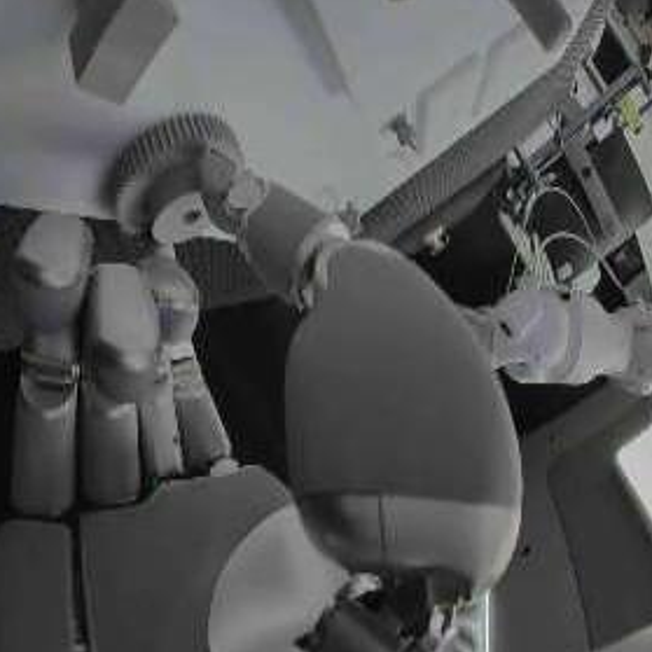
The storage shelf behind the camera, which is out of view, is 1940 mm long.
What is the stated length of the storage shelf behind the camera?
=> 1940 mm.
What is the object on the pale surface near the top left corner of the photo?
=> It is a plain grey object shaped like a block.
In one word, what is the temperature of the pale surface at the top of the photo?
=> Indeterminable.
Could you estimate how far the surface at (454, 64) is from the camera? In inches, please. Just the number.
=> 6.9
Depth to the toothed gear at (164, 176), please. In inches, please. Just the number.
=> 3.9
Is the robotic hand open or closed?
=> Partly closed, around an object.
Estimate the camera's range to the surface at (227, 26). In inches, please. Just the number.
=> 3.0
